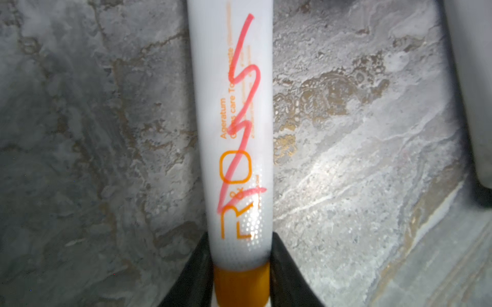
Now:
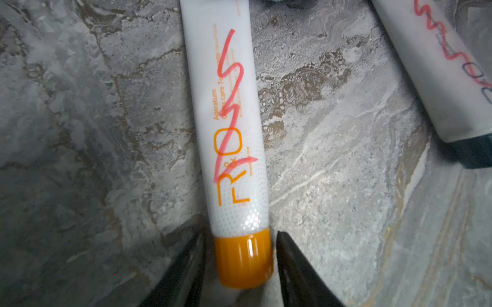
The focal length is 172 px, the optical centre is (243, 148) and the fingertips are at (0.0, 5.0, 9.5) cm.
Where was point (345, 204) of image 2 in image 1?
[347, 234]
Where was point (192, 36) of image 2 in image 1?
[199, 22]
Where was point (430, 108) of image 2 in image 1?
[478, 144]
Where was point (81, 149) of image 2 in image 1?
[78, 139]
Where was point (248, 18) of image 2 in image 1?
[271, 2]
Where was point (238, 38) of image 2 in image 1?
[257, 30]
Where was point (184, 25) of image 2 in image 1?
[188, 6]
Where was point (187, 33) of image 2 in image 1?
[193, 18]
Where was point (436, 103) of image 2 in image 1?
[486, 139]
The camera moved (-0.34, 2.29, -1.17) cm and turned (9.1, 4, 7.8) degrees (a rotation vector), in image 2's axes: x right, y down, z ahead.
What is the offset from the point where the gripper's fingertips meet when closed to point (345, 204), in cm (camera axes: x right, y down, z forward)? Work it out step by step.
Match in image 1: (347, 234)
Lens distortion: small
With the camera's turn undone = (347, 234) rotated by (-9.1, -4, -7.8) degrees = (353, 251)
Shift in y = 251 - 204 = 47 px
Pixels from centre = 251 - 148 = 103 px
Depth = (focal length * move down - pixels from centre * move ahead) / shift = (172 * 2.29 - 103 * (-1.17)) / 47 = (393.88 - (-120.51)) / 47 = 514.39 / 47 = 10.9 cm
Right of the camera: about 6.4 cm
Down from the camera: about 3.4 cm
Offset = (right, down, depth) - fingertips = (6.4, 3.4, 10.9) - (0.0, 5.0, 9.5) = (6.4, -1.6, 1.4) cm
Between the fingers? no
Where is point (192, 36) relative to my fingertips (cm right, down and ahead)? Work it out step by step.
Match in image 1: (199, 22)
Lens distortion: small
With the camera's turn undone = (199, 22) rotated by (-9.1, -4, -7.8) degrees = (177, 65)
Shift in y = 65 - 36 = 29 px
Pixels from centre = 65 - 148 = -83 px
Depth = (focal length * move down - pixels from centre * move ahead) / shift = (172 * 2.29 - (-83) * (-1.17)) / 29 = (393.88 - 97.11) / 29 = 296.77 / 29 = 10.2 cm
Right of the camera: about -3.0 cm
Down from the camera: about -6.2 cm
Offset = (right, down, depth) - fingertips = (-3.0, -6.2, 10.2) - (0.0, 5.0, 9.5) = (-3.0, -11.2, 0.7) cm
Between the fingers? no
